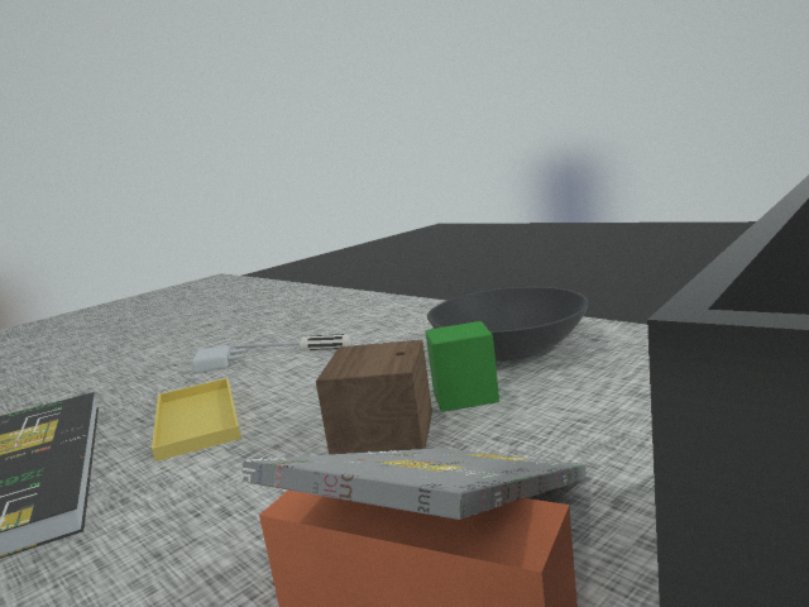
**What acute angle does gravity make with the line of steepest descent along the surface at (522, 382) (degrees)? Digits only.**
90

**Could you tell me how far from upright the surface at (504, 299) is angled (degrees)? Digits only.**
31

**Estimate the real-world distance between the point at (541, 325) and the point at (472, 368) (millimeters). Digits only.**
78

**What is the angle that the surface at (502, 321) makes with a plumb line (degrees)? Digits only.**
51

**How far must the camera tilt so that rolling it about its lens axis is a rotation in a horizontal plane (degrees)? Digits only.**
76

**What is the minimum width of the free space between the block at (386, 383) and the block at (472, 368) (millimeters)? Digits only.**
5

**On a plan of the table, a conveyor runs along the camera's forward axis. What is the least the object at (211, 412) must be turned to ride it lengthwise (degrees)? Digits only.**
17

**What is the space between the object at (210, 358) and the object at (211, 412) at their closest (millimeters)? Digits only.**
58

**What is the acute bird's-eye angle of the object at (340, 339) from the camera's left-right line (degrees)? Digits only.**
15

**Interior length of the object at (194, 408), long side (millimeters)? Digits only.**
109

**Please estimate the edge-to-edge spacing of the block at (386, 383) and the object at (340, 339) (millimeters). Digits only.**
161

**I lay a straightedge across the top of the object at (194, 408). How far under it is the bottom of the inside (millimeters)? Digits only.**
8

